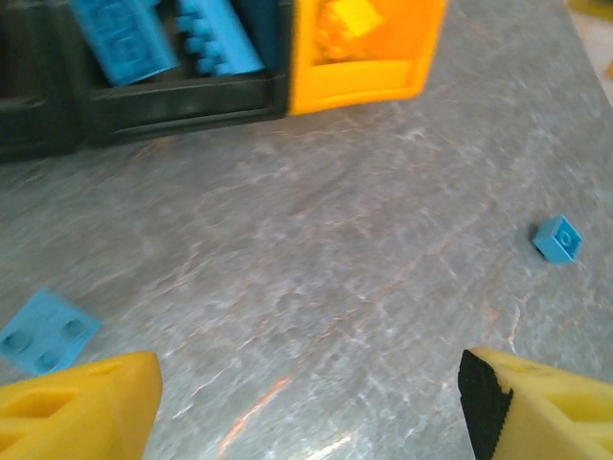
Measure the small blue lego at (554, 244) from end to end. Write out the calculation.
True span: about 3.9 cm
Opposite edges: (543, 256), (573, 226)
Span in the image = sqrt((573 - 543)^2 + (256 - 226)^2) = 42 px
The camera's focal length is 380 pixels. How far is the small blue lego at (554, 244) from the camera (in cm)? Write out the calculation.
Depth = focal length * true span / span in the image = 380 * 3.9 / 42 = 35.3 cm
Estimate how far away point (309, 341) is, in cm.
24.0
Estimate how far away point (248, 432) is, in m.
0.212
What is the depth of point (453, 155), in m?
0.338
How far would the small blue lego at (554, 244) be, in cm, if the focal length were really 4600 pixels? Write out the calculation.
Depth = focal length * true span / span in the image = 4600 * 3.9 / 42 = 427.1 cm
